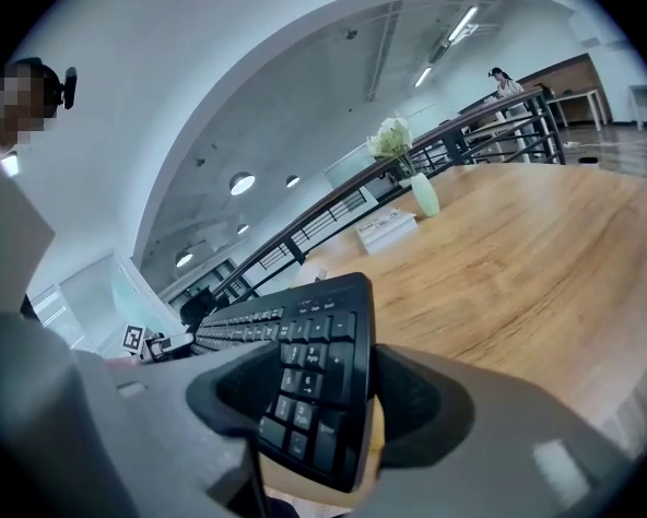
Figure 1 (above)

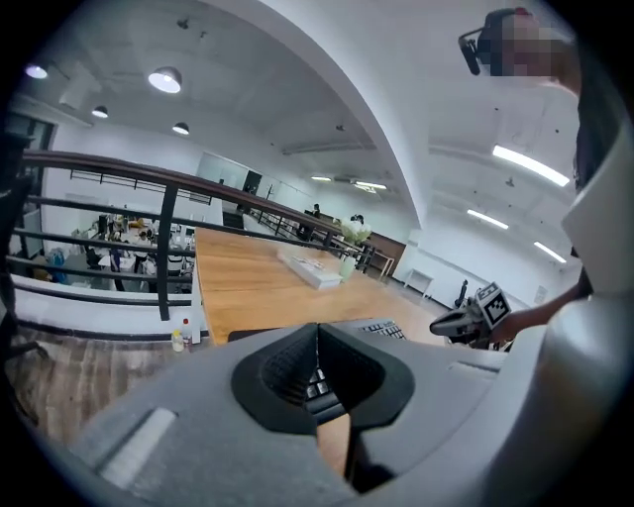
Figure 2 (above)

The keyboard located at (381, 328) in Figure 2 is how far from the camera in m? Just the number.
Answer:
0.3
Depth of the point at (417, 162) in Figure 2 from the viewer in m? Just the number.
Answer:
2.4
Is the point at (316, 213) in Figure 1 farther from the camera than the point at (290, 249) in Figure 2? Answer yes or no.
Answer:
Yes.
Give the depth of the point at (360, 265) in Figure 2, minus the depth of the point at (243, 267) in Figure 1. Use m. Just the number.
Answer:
1.2
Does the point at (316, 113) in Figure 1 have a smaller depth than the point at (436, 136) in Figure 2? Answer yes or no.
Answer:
No.
